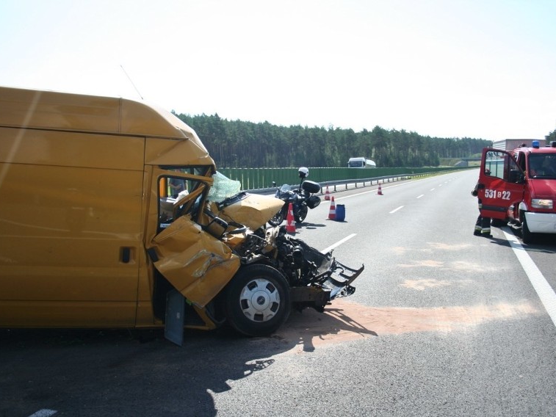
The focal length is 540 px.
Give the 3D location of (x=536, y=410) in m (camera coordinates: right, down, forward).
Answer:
(1.87, 1.46, 3.88)

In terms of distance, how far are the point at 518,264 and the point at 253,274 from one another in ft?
21.0

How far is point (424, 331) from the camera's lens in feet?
19.0

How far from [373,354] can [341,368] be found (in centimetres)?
50

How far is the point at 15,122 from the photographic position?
4750mm

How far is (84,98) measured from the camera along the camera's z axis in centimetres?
489

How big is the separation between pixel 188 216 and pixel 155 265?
0.57 metres

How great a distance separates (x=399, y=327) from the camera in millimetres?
5945

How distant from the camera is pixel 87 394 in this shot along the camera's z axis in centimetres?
410

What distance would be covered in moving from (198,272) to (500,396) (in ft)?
9.08

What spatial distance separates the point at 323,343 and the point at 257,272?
97 centimetres

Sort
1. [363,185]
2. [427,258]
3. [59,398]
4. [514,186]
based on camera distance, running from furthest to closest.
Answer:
1. [363,185]
2. [514,186]
3. [427,258]
4. [59,398]

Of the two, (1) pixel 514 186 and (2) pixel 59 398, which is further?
(1) pixel 514 186

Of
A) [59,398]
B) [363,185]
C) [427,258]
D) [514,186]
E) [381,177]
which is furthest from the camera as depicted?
[381,177]

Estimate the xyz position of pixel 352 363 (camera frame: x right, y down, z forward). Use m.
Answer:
(0.66, 1.39, 4.82)

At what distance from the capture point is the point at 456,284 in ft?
26.8

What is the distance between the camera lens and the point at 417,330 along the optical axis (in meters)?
5.83

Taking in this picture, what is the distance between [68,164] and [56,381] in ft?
6.10

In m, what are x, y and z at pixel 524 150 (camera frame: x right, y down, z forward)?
(6.18, -1.47, 13.51)

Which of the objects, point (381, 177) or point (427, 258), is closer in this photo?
point (427, 258)

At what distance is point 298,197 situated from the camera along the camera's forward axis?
54.2 feet

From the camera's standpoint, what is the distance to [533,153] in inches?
516

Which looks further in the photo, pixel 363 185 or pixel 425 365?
pixel 363 185
